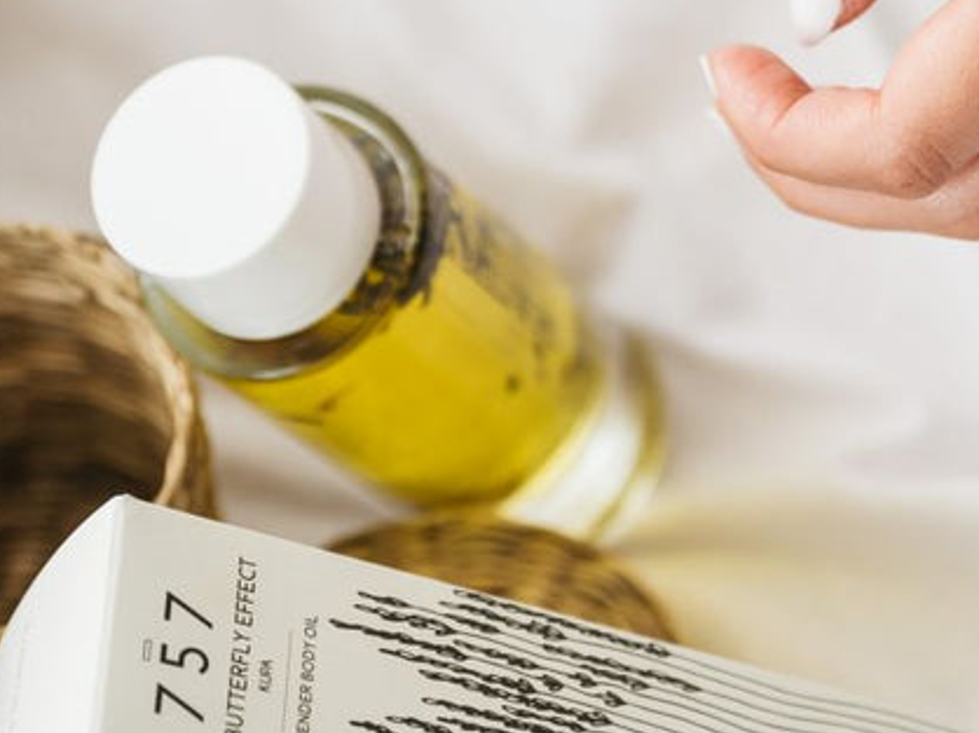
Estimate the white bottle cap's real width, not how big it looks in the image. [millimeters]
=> 42
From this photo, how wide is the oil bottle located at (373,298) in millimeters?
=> 44
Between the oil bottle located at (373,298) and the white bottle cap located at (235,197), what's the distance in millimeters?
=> 38
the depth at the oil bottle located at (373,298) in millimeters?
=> 424
